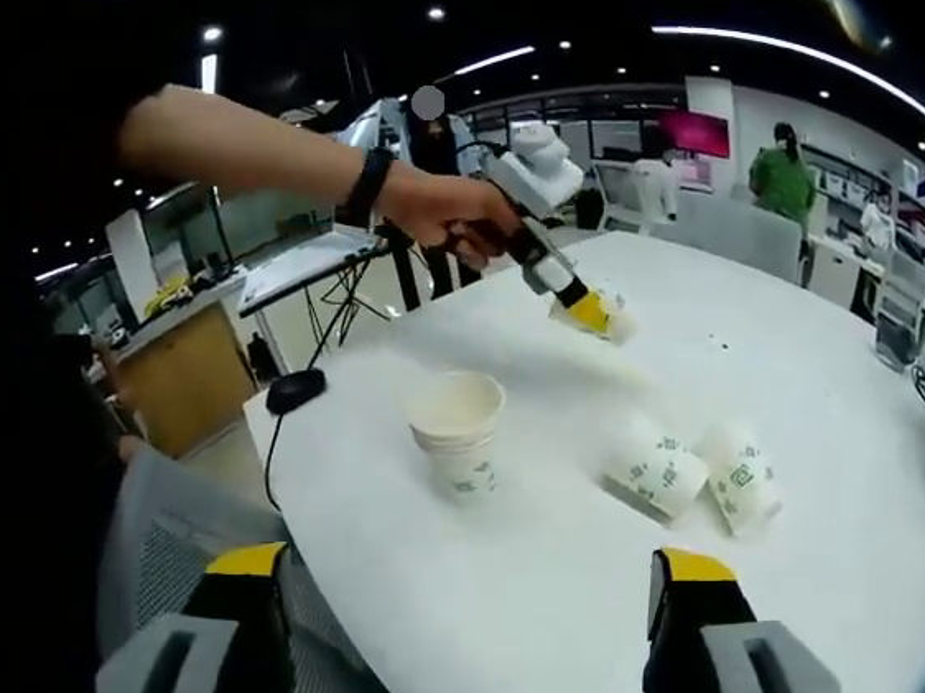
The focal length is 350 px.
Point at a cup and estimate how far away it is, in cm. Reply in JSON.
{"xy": [455, 410], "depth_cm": 25.5}
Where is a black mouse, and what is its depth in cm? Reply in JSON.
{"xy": [290, 390], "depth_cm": 44.5}
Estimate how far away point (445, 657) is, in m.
0.19
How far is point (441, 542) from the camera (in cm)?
26.9
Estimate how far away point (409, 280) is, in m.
0.72
